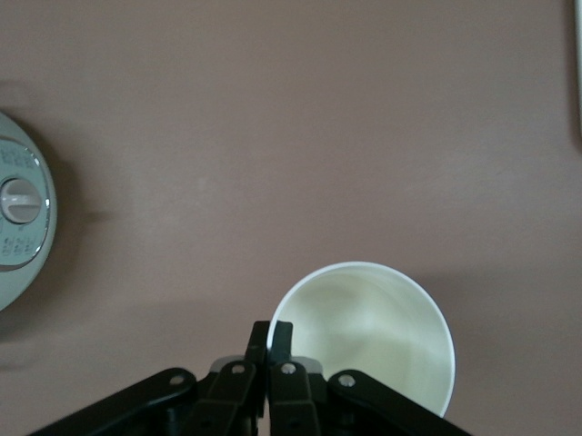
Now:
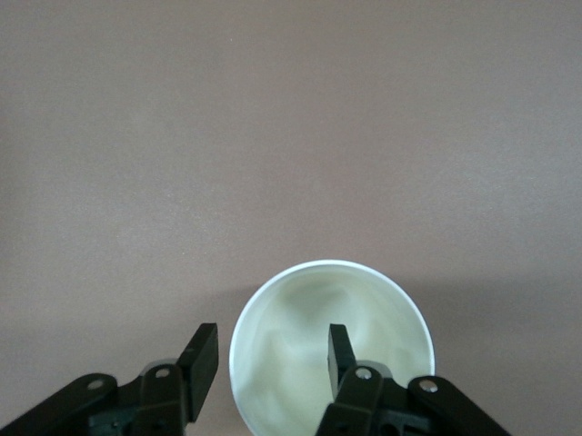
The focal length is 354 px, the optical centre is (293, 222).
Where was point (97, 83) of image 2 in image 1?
[176, 159]
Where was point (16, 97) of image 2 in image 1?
[129, 167]
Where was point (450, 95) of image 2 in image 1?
[379, 170]
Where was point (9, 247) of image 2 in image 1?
[129, 254]
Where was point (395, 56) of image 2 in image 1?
[348, 146]
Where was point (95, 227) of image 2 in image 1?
[178, 243]
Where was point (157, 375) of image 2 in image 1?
on the gripper
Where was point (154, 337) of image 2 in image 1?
[212, 304]
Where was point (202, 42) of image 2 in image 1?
[237, 135]
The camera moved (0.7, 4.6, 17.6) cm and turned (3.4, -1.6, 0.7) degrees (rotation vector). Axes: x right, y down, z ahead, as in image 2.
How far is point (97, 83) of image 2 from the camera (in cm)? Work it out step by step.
In image 1: (176, 159)
Lens distortion: small
Corrected for the turn = (176, 159) rotated by (-3.4, 1.6, -0.7) degrees = (187, 182)
Shift in y = 182 - 83 = 99 px
Pixels from centre = 182 - 222 = -40 px
Depth = (focal length × move down - pixels from centre × move ahead) / shift = (354 × 4.6 - (-40) × 17.6) / 99 = (1628.4 - (-704)) / 99 = 2332.4 / 99 = 23.6 cm
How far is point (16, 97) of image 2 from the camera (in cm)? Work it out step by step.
In image 1: (129, 167)
Lens distortion: small
Corrected for the turn = (129, 167) rotated by (-3.4, 1.6, -0.7) degrees = (141, 191)
Shift in x = 141 - 16 = 125 px
Pixels from centre = 141 - 293 = -152 px
Depth = (focal length × move right - pixels from centre × move ahead) / shift = (354 × 0.7 - (-152) × 17.6) / 125 = (247.8 - (-2675.2)) / 125 = 2923 / 125 = 23.4 cm
